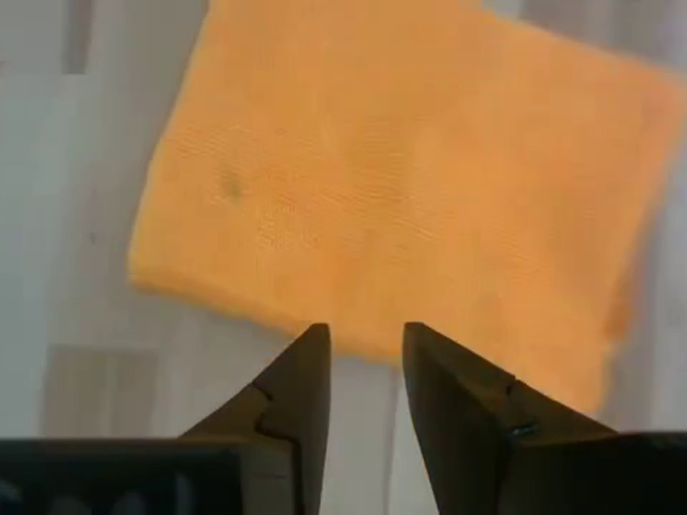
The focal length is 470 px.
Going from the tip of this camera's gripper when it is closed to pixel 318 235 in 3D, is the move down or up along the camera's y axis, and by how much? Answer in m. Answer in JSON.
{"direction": "up", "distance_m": 0.027}

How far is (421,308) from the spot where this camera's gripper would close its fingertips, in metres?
0.07

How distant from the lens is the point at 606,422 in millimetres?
206

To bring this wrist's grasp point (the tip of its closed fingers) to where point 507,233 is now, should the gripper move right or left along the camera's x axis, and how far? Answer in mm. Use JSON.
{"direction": "right", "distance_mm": 59}

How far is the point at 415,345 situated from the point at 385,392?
0.10 m

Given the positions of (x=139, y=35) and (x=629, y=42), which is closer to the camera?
(x=139, y=35)

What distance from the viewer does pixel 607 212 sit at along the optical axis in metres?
0.20

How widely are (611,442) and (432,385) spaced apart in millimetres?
44

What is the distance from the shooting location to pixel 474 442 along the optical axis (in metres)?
0.07

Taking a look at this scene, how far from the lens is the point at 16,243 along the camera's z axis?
15.4 cm

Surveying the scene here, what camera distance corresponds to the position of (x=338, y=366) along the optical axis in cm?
17.8

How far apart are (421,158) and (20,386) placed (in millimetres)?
165

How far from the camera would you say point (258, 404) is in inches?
2.59

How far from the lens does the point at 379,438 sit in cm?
18.1

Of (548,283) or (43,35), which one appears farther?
(548,283)

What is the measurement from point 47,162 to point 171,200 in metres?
0.04

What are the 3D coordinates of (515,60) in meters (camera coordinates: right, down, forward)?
(0.071, -0.081, 0.193)

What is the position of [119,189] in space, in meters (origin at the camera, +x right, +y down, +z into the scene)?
(-0.080, -0.024, 0.162)

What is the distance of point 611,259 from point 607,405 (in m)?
0.06

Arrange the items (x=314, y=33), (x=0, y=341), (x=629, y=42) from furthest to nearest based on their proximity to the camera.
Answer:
(x=629, y=42) > (x=314, y=33) > (x=0, y=341)

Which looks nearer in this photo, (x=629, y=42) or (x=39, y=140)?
(x=39, y=140)

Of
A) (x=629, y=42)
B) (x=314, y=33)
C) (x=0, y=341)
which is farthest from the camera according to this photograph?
(x=629, y=42)

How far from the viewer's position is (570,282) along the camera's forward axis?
19.4 centimetres

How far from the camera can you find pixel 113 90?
0.537ft

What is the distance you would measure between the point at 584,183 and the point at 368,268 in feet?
0.33

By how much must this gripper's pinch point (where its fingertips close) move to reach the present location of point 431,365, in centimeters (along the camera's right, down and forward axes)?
(1.1, 0.1, -2.4)

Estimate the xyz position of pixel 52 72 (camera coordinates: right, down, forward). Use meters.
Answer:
(-0.104, -0.066, 0.159)
